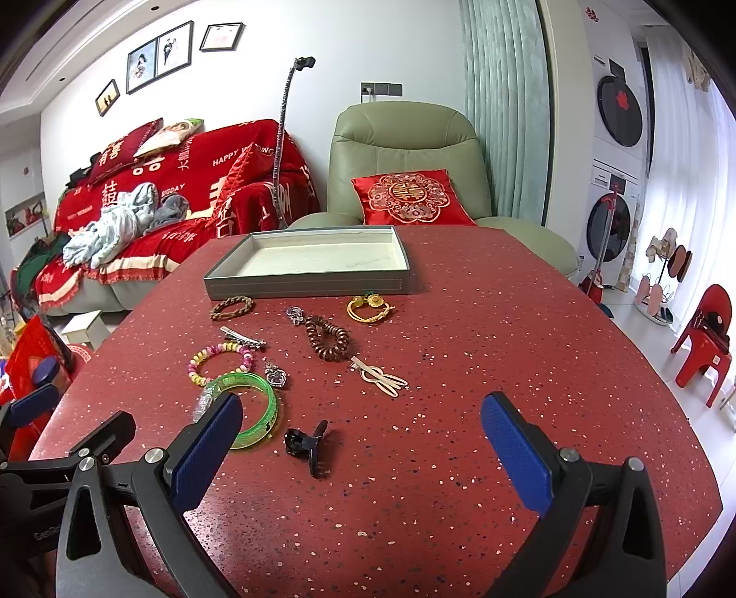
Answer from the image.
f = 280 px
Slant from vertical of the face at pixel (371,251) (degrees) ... 89
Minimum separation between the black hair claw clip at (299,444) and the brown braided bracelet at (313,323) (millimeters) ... 81
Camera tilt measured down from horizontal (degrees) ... 30
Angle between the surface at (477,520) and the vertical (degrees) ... 90
